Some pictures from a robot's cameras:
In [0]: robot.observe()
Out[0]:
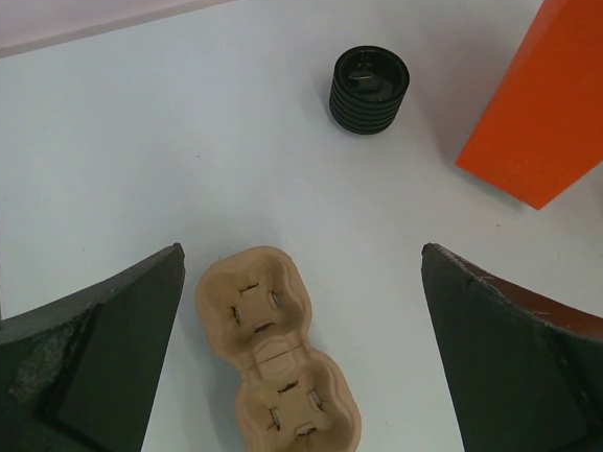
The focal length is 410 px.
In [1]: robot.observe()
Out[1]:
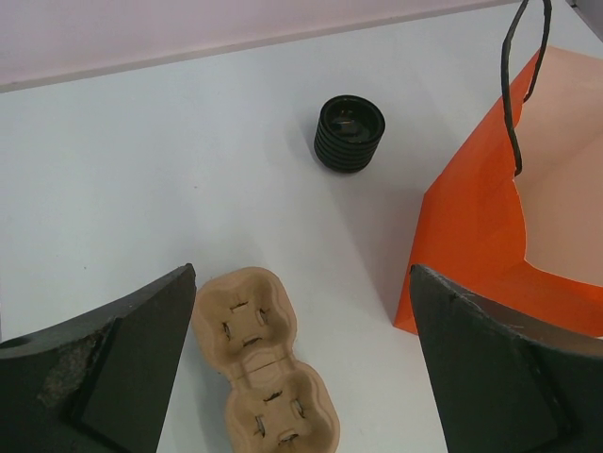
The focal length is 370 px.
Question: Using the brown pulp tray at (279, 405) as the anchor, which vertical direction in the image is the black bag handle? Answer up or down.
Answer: Up

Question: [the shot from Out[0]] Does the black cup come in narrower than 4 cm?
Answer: No

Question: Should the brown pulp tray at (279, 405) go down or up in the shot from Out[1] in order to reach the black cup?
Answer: Up

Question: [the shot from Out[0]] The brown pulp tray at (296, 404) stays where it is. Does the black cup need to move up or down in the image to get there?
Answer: Down

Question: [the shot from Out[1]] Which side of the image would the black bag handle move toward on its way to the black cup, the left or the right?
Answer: Left

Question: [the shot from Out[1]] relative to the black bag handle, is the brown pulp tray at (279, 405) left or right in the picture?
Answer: Left

